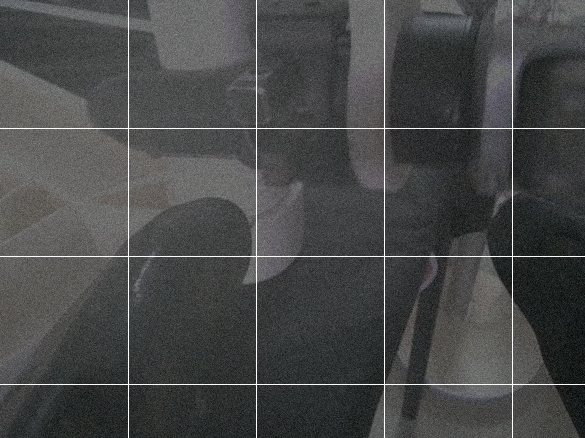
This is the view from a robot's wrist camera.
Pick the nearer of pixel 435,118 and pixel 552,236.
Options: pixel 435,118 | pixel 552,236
pixel 552,236
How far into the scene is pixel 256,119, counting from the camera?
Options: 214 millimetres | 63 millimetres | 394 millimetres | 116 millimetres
116 millimetres
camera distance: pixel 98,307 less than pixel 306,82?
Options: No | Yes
Yes
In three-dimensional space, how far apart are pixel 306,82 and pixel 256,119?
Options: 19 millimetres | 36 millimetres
19 millimetres
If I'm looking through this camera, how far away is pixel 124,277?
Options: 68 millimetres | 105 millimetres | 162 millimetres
68 millimetres
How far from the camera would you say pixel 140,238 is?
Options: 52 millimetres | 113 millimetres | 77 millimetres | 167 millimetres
77 millimetres
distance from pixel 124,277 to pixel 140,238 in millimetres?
10 millimetres
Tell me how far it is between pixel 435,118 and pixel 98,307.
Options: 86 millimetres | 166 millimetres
86 millimetres
